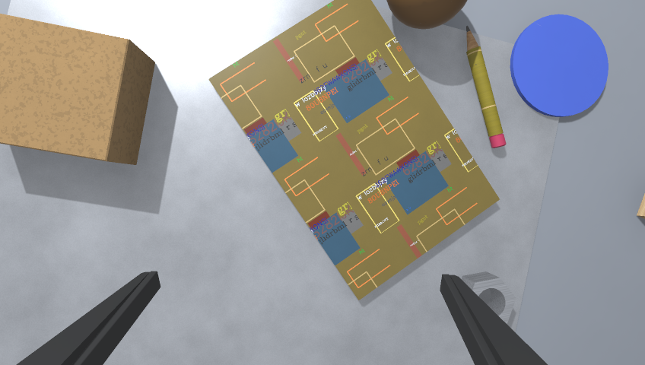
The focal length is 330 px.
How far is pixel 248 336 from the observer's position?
274 millimetres

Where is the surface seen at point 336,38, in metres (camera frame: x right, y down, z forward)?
(0.012, -0.120, 0.273)

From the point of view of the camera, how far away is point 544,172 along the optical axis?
29.8cm

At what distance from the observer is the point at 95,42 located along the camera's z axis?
0.224m

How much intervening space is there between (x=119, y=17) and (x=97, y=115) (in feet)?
0.329

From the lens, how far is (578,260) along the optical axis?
30.2cm

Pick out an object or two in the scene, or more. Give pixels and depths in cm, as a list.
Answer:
- coaster (559, 65): 29.6 cm
- book (355, 141): 27.4 cm
- marker (484, 92): 28.3 cm
- box (72, 90): 22.2 cm
- nut (497, 294): 28.2 cm

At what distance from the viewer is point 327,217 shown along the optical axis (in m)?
0.271

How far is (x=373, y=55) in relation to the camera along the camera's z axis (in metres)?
0.275

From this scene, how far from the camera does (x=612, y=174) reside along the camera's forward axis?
0.306 meters

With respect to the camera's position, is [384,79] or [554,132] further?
[554,132]

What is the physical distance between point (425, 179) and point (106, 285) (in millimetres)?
276

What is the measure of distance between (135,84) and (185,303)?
176 millimetres

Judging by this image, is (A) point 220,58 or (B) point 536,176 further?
(B) point 536,176

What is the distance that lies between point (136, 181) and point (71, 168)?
5.1 cm

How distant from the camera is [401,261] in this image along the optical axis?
0.276 meters

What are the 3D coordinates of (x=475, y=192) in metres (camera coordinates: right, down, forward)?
(0.132, 0.009, 0.282)
